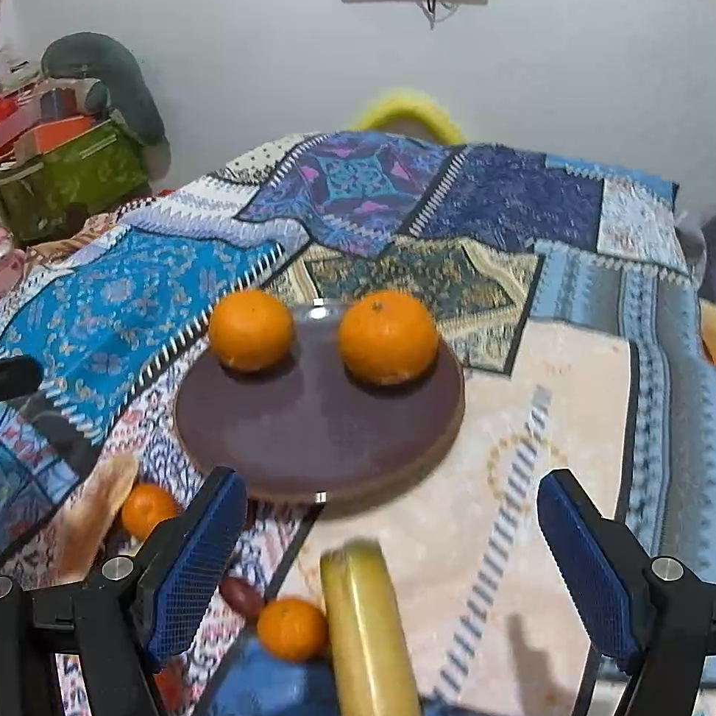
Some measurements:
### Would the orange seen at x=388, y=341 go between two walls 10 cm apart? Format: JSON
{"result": true}

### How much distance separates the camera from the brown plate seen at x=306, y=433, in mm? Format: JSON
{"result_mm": 286}

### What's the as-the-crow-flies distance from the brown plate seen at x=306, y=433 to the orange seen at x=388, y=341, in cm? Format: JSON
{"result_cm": 7.9}

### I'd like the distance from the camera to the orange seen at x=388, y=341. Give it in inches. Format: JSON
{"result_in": 11.3}

